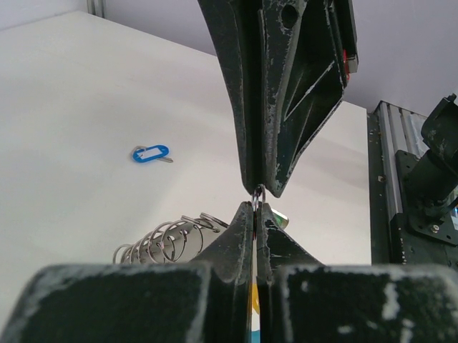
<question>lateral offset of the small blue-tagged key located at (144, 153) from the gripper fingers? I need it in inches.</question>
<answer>5.7 in left or so.</answer>
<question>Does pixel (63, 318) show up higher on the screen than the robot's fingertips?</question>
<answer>No.</answer>
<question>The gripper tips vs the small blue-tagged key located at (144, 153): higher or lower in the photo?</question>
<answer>The gripper tips are lower in the photo.</answer>
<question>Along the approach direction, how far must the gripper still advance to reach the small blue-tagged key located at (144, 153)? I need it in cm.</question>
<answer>About 19.2 cm along the axis.</answer>
